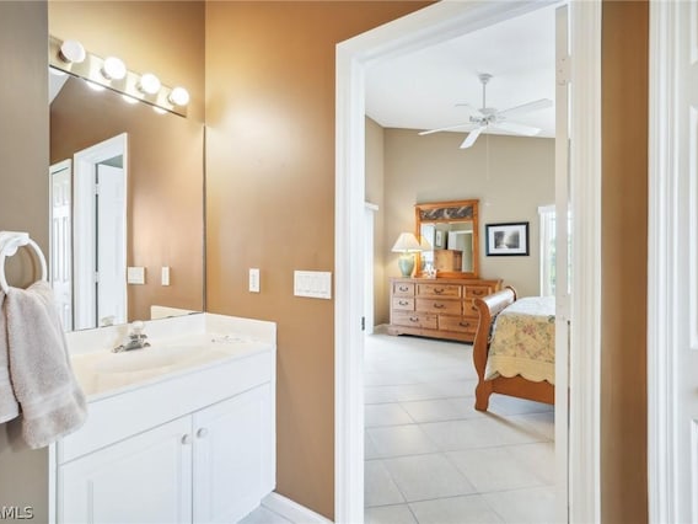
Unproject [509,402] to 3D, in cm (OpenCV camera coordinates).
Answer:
(139, 122, 318)

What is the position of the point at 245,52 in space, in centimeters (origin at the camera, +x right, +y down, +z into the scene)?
(-53, -107, 184)

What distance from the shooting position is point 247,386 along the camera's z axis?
160 cm

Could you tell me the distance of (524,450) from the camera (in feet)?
7.80

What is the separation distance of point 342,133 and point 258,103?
0.56 metres

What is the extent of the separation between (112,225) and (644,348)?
2.09 m

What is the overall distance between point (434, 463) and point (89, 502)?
1.82 m

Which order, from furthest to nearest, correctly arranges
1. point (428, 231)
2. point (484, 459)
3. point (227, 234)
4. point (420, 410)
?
point (428, 231), point (420, 410), point (484, 459), point (227, 234)

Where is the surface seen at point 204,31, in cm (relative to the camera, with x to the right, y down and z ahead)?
(-81, -128, 199)

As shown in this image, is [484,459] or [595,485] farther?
[484,459]

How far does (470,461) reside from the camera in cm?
225

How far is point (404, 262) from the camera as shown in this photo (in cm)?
586

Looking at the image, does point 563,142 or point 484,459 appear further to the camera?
point 484,459

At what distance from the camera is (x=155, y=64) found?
5.85 feet

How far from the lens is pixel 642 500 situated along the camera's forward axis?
103cm

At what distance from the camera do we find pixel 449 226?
578 cm

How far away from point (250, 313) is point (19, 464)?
103 centimetres

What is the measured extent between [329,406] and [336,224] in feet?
2.63

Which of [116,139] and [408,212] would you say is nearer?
[116,139]

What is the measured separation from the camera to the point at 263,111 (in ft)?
5.84

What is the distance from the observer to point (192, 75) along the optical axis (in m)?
1.94

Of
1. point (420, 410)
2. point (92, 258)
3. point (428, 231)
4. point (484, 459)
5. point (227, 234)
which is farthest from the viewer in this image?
point (428, 231)

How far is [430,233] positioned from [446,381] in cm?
281
